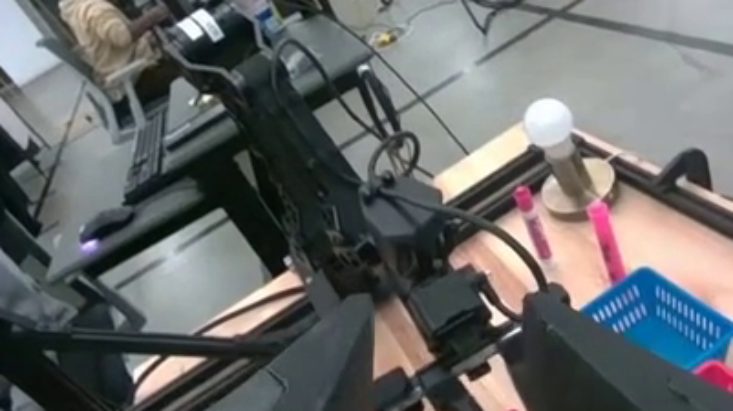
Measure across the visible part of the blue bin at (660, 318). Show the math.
True span ≈ 11.6 cm
Edge pixels: (612, 289), (726, 350)
Span in the image = √((726 - 612)² + (350 - 289)²) = 129 px
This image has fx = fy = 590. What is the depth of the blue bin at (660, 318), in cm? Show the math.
Depth = focal length · true span / span in the image = 590 · 11.6 / 129 = 53.1 cm
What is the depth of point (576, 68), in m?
2.79
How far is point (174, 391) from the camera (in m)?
0.80
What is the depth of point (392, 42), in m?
4.08
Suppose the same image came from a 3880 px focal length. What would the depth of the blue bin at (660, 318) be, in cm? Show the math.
Depth = focal length · true span / span in the image = 3880 · 11.6 / 129 = 348.9 cm
